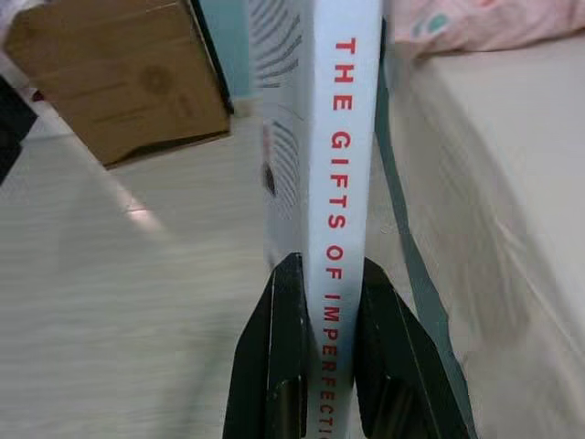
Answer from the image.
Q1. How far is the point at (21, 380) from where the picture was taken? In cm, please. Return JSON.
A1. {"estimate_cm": 80.5}

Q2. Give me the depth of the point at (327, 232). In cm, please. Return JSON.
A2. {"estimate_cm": 7.3}

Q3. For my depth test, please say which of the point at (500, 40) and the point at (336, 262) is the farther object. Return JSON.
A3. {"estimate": "point at (500, 40)"}

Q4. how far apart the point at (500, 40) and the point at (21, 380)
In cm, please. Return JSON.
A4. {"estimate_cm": 108.8}

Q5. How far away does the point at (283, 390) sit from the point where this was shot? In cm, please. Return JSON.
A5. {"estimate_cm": 6.2}

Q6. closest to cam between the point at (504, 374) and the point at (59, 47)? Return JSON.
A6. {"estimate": "point at (504, 374)"}

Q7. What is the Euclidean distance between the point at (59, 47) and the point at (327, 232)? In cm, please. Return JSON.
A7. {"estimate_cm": 103.5}

